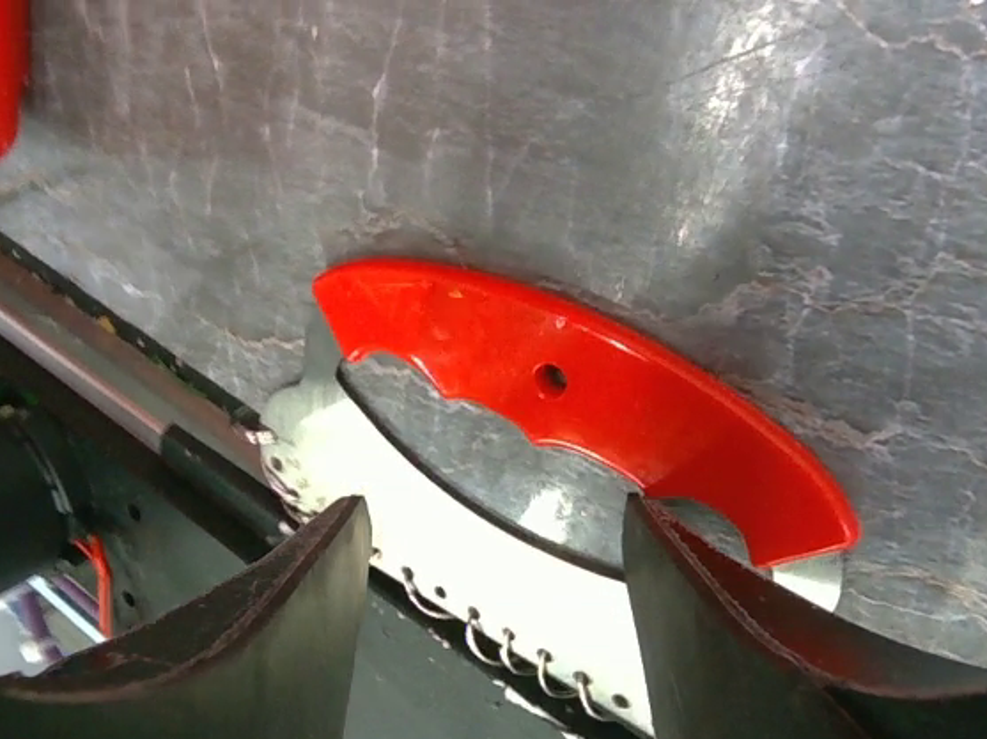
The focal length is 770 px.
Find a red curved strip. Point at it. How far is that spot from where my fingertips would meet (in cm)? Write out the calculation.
Where the fingertips would meet: pixel (496, 517), depth ≈ 14.9 cm
Red curved strip: pixel (601, 394), depth ≈ 14.4 cm
Forward = object depth − fingertip depth = 14.4 − 14.9 = -0.5 cm
Right of the fingertips ≈ 2.0 cm
Down from the fingertips ≈ -2.4 cm
Distance = √(forward² + right² + down²) = √((-0.5)² + 2.0² + (-2.4)²) = 3.2 cm
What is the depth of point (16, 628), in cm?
32.1
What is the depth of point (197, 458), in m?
0.218
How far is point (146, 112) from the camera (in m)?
0.178
